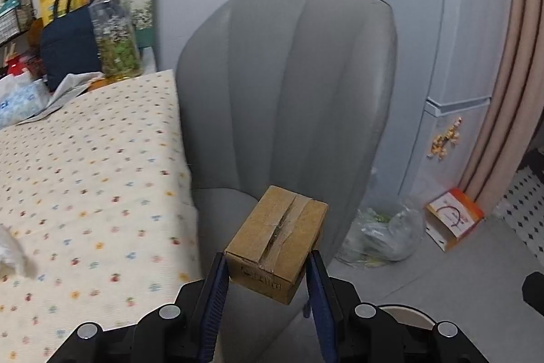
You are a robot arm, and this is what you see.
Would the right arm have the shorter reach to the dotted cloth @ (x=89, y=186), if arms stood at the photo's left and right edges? no
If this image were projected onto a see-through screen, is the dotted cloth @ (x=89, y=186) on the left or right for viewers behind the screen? right
